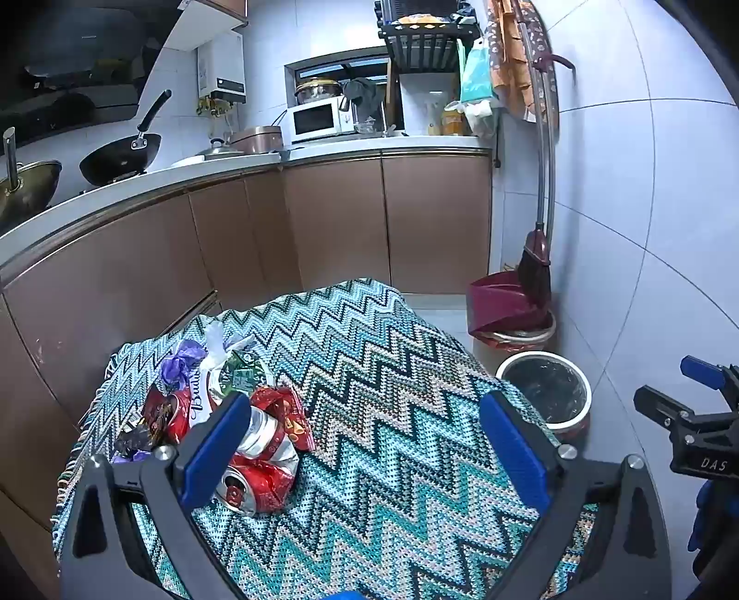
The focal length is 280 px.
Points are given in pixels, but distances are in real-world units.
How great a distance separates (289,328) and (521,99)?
0.946m

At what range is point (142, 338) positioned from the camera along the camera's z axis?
0.496 meters

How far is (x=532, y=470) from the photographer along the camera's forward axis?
0.064 metres

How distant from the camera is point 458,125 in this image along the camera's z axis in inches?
46.22

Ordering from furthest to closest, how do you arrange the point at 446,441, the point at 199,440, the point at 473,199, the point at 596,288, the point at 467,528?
the point at 473,199
the point at 596,288
the point at 446,441
the point at 467,528
the point at 199,440

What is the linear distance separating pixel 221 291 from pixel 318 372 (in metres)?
0.598

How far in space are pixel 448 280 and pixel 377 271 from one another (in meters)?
0.330

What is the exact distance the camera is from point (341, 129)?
1407mm

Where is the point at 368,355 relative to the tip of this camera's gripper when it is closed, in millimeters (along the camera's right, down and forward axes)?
(4, 26, 252)

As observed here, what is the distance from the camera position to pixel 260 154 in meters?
0.913

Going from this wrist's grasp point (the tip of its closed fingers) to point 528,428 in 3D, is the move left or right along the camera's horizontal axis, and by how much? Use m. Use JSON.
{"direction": "right", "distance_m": 0.055}

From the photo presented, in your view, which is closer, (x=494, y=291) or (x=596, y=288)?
(x=596, y=288)

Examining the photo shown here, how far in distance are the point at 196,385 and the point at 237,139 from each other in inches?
59.91

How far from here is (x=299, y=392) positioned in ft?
1.093

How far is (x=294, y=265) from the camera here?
131.5 cm

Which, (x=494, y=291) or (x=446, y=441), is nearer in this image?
(x=446, y=441)

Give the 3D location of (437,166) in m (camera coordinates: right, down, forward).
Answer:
(0.285, -0.573, 1.005)

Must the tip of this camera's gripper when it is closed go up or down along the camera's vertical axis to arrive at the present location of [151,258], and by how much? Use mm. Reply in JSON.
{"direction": "up", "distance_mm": 157}

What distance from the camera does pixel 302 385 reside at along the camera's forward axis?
1.123 ft

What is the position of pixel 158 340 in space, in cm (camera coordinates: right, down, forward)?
(-41.2, 6.0, 45.0)

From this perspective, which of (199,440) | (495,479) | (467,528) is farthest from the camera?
(495,479)

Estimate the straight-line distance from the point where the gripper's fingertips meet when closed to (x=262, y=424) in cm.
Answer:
14.2

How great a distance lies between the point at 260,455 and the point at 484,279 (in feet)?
2.844

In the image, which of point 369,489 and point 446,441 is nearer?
point 369,489

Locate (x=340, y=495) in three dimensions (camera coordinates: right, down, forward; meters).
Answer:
(-0.023, 0.164, 0.213)

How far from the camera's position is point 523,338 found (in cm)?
65.7

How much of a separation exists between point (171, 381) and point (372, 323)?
32.4cm
